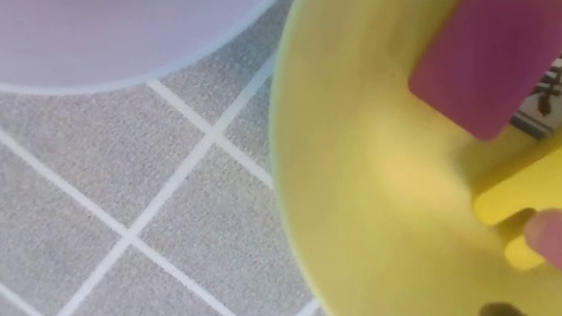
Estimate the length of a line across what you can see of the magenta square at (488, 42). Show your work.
Physical size ≈ 2.3 cm
Opposite edges: (449, 15), (539, 78)
Size in pixels = √((539 - 449)² + (78 - 15)²) = 110 px
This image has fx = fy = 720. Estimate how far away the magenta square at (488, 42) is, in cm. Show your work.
Depth = focal length · physical size / size in pixels = 720 · 2.3 / 110 = 15.1 cm
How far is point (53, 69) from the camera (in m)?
0.133
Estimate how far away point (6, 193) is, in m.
0.195
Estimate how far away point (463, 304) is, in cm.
16.5
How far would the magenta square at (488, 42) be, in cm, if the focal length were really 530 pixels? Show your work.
Depth = focal length · physical size / size in pixels = 530 · 2.3 / 110 = 11.1 cm
